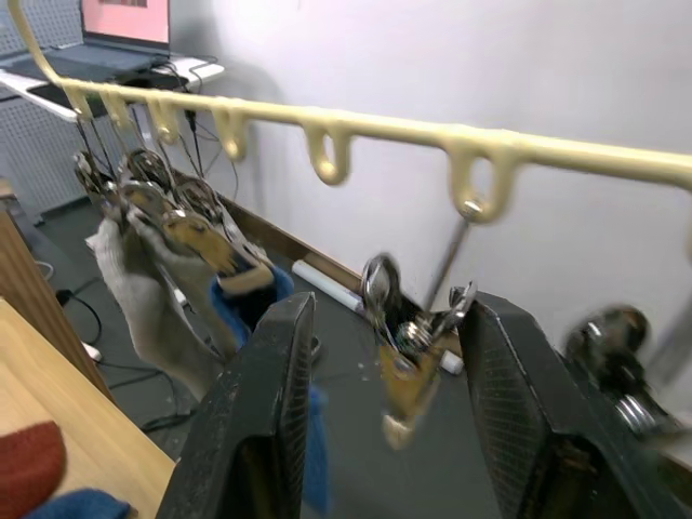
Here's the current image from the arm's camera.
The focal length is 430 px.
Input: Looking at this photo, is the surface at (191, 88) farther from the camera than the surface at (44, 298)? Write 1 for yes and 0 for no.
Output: 1
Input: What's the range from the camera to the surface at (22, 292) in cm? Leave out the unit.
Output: 46.0
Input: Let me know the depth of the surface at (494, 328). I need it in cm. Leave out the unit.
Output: 7.9
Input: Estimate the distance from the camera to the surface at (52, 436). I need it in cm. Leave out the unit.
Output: 29.9
